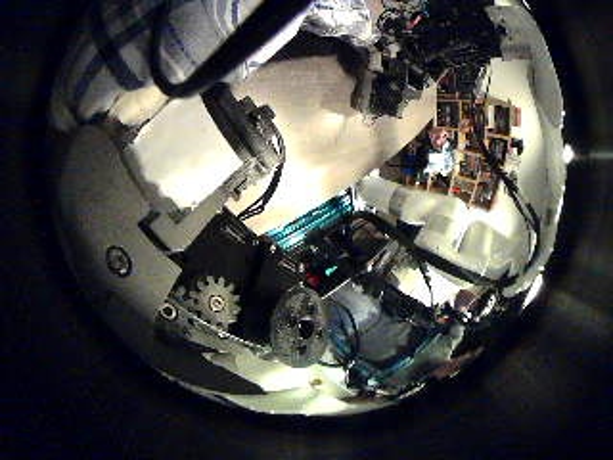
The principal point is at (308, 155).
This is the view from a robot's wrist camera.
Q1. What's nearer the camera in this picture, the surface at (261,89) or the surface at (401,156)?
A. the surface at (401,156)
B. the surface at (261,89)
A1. B. the surface at (261,89)

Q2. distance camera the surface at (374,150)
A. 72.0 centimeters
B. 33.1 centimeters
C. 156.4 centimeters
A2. B. 33.1 centimeters

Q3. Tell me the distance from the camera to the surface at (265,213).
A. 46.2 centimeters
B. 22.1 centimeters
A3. B. 22.1 centimeters

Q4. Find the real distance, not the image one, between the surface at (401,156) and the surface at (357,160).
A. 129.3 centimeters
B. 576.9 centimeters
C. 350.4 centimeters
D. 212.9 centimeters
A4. D. 212.9 centimeters

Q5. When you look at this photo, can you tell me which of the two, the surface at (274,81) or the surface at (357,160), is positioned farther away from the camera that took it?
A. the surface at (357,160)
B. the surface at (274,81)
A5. A. the surface at (357,160)

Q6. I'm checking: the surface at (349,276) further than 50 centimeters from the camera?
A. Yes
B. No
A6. B. No

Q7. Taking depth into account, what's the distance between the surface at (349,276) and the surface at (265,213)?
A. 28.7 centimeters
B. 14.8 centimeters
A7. A. 28.7 centimeters

